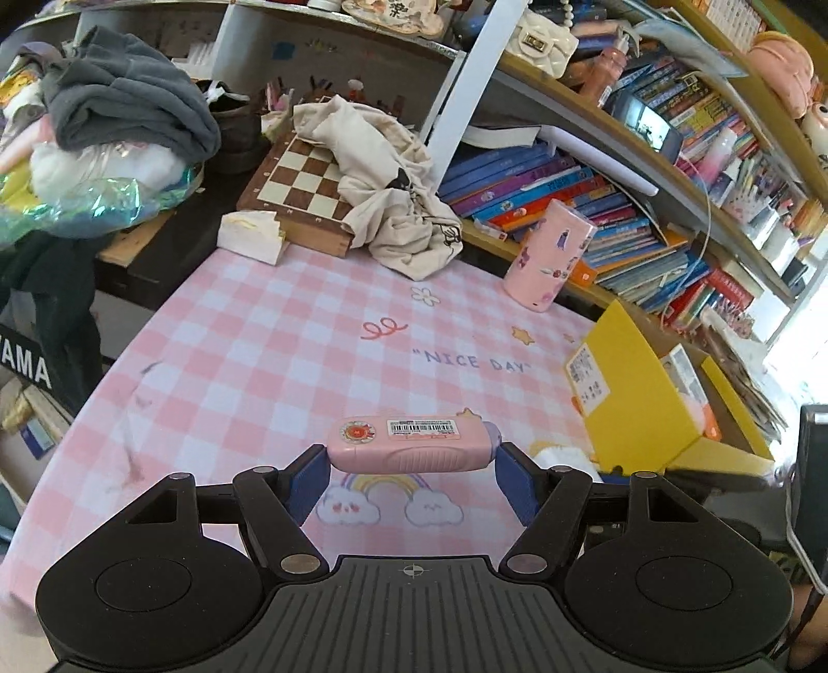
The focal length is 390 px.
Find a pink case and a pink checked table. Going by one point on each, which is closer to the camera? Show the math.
Pink case: at (411, 444), depth ≈ 14.3 cm
Pink checked table: at (248, 331), depth ≈ 31.1 cm
Comparison: 14.3 < 31.1
Closer: pink case
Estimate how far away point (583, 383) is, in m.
0.432
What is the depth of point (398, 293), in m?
0.450
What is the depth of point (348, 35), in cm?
58.1
